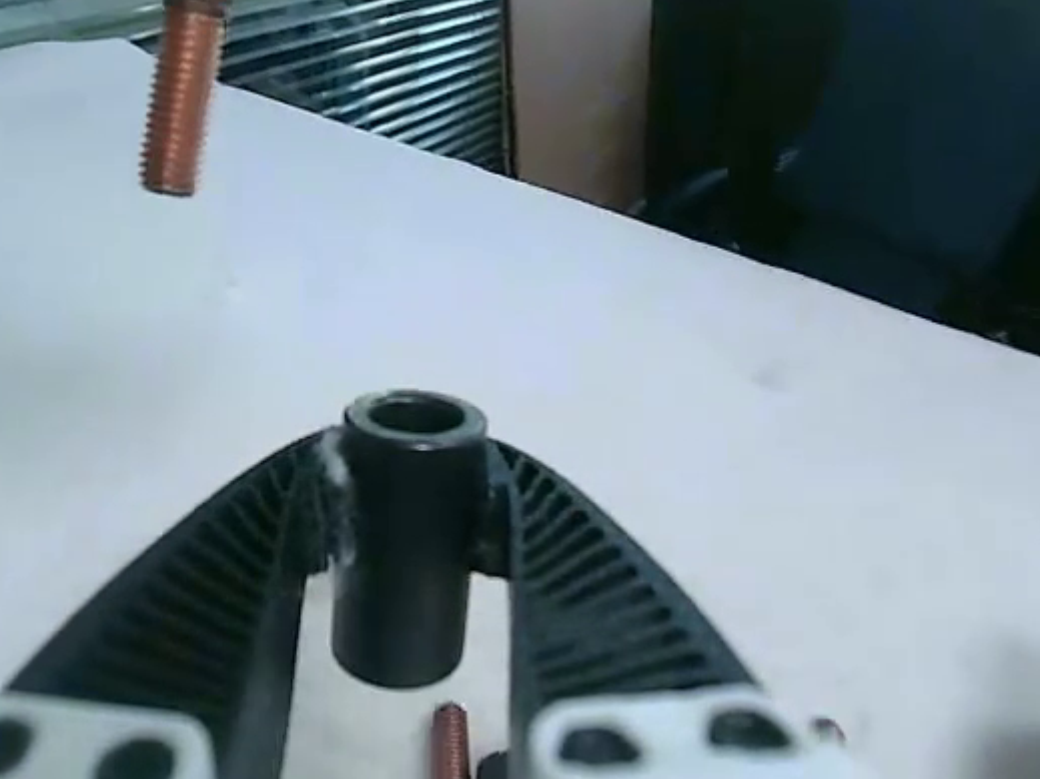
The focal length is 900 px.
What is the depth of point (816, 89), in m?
0.52
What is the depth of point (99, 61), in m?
0.71
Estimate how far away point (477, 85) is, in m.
1.30
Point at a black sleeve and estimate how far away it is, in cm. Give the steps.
Location: (405, 563)
Edges: (361, 678), (420, 390)
Size in the image = √((420 − 361)² + (678 − 390)²) = 294 px
Real size ≈ 4.1 cm
Depth = focal length × real size ÷ size in the image = 900 × 4.1 ÷ 294 = 12.6 cm
